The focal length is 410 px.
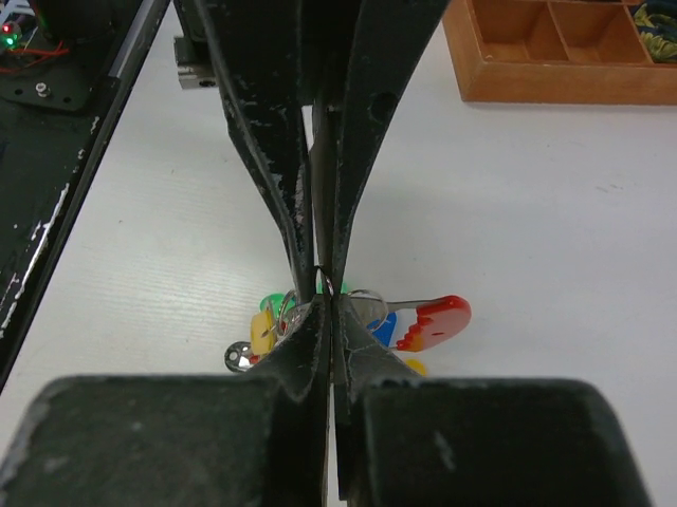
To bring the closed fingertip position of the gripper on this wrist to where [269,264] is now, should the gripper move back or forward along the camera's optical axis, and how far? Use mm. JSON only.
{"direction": "forward", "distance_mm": 169}

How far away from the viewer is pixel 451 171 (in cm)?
37.0

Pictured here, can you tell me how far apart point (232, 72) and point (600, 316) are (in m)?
0.35

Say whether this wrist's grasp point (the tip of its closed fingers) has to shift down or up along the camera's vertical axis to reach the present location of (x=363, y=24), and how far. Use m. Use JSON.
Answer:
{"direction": "up", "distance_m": 0.068}

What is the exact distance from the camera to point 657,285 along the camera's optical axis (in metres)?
0.35

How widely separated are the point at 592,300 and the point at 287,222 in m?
0.31

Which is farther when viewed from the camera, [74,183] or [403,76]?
[74,183]

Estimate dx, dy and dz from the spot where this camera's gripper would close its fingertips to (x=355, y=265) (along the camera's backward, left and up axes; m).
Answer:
(-0.176, -0.016, 0.008)

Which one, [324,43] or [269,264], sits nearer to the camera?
[324,43]

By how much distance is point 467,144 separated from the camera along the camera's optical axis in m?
0.39

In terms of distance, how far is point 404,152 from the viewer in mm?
374

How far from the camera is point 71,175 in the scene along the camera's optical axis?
0.33m

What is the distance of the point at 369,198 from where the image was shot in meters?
0.35

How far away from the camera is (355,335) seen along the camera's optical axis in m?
0.10

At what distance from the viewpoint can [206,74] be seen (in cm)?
14.7

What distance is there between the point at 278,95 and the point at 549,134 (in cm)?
38.0

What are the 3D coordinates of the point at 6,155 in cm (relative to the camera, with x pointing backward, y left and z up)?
(-33.0, 26.7, 8.0)

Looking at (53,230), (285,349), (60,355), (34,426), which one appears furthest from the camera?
(53,230)

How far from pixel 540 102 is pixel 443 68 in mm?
103

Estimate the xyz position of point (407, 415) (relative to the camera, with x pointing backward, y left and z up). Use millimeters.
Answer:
(-33, -5, -13)

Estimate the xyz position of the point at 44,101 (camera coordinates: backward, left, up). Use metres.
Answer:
(-0.345, 0.248, 0.129)

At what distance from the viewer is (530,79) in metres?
0.38

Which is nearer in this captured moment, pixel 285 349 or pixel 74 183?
pixel 285 349

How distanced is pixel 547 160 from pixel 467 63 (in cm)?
11.9

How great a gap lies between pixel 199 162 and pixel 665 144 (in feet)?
1.48

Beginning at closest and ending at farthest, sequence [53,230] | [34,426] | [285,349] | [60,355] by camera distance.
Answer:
[34,426], [285,349], [60,355], [53,230]

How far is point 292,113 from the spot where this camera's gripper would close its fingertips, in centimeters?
7.0
